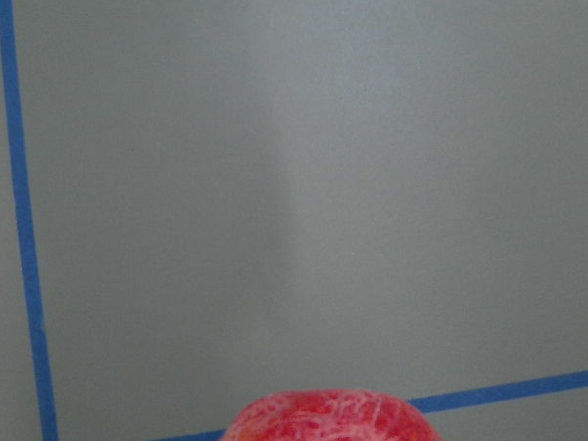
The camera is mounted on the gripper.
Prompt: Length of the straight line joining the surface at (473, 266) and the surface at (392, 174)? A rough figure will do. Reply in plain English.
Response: Around 77 mm.

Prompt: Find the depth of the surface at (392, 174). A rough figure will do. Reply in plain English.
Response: Looks like 284 mm.

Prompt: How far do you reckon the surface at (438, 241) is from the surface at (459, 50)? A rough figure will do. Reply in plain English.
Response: I get 125 mm.

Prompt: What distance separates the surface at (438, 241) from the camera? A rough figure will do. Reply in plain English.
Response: It's about 282 mm away.

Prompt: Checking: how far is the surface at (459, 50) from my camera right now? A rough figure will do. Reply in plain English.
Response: Around 291 mm.

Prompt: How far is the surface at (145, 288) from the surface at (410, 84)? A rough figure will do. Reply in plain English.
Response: 211 mm or so.

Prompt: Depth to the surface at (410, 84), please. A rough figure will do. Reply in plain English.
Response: Close to 288 mm.

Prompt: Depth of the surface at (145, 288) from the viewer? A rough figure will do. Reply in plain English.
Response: I'd estimate 275 mm.

